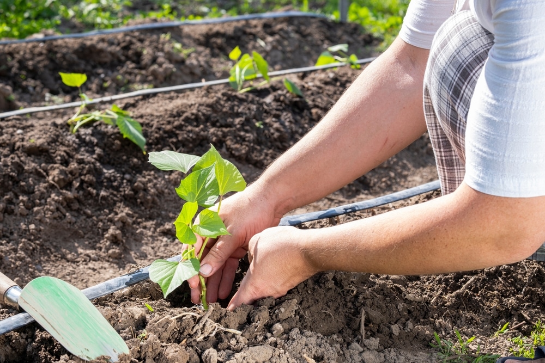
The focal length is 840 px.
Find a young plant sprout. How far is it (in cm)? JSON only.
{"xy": [188, 220], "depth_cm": 112.4}
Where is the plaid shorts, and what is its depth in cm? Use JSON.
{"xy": [453, 92], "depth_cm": 105.6}
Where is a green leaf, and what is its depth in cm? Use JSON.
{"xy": [172, 160], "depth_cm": 113.0}
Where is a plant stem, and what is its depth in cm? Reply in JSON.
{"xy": [200, 257], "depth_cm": 118.1}
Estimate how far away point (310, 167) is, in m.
1.219
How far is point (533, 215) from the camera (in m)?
0.910
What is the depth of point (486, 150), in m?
0.904
